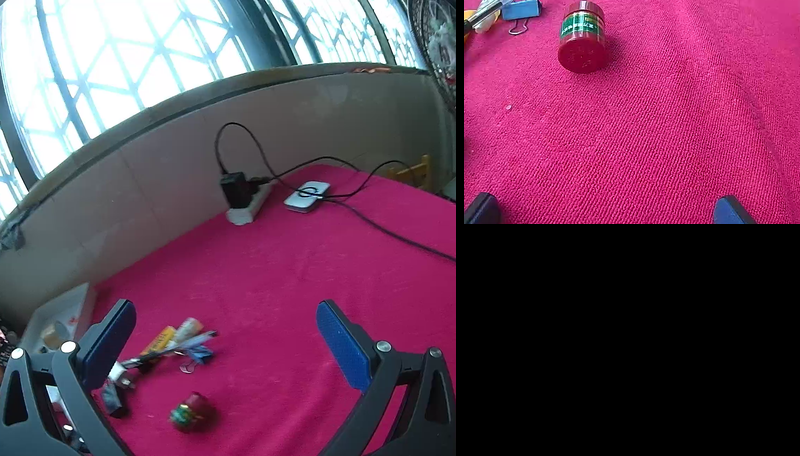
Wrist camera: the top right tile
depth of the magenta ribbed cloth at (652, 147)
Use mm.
Somewhere near 129 mm.
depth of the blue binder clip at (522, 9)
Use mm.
Somewhere near 189 mm.
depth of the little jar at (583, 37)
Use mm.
Somewhere near 138 mm.
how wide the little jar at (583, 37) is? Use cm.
Something like 2.7 cm.
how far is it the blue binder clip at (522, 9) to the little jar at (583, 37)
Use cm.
That's roughly 8.8 cm.
